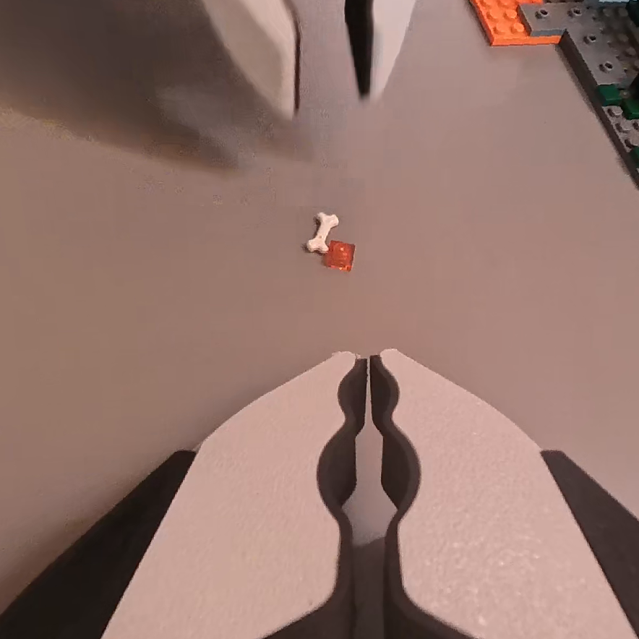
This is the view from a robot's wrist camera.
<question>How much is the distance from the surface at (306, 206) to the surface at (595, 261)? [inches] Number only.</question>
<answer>4.0</answer>
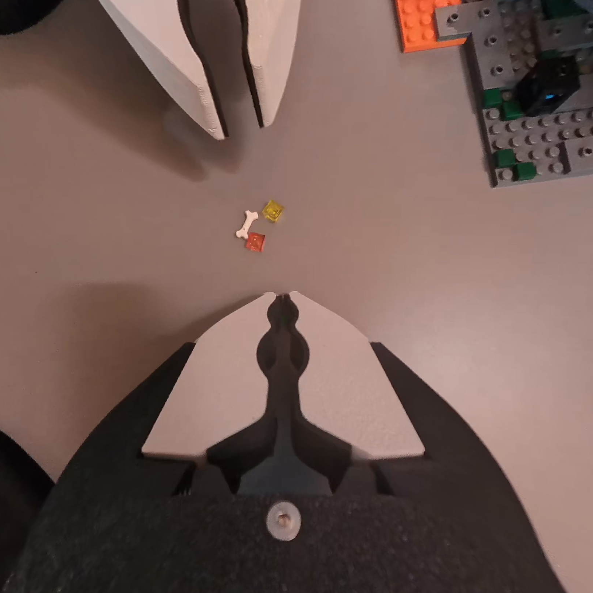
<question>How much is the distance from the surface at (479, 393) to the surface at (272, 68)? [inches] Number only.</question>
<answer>6.3</answer>
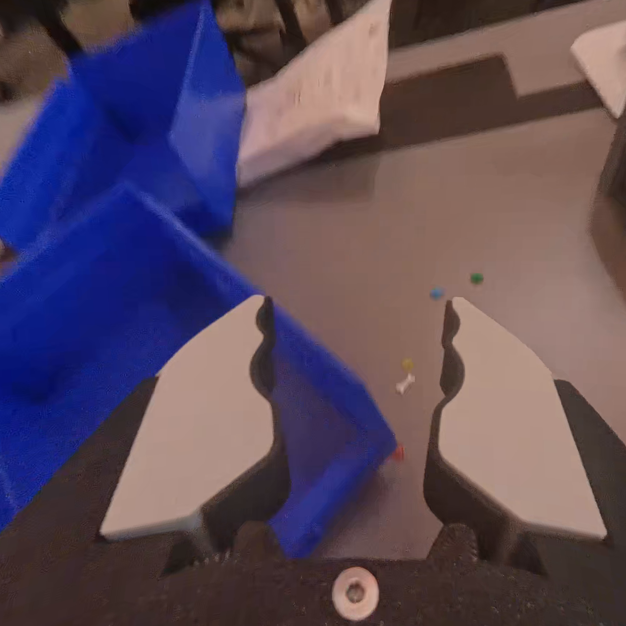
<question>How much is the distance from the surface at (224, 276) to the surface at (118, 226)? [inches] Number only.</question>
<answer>5.5</answer>
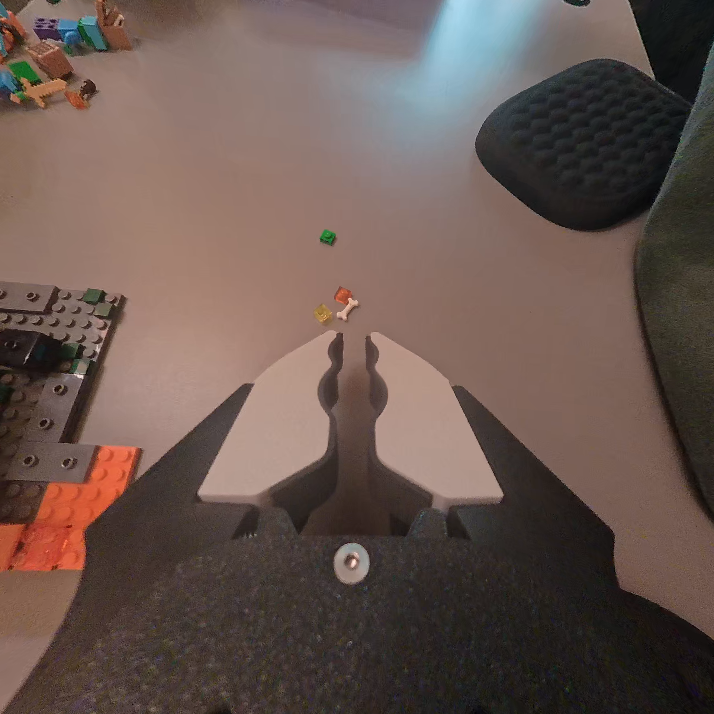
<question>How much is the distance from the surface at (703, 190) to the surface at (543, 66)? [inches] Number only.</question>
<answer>8.5</answer>
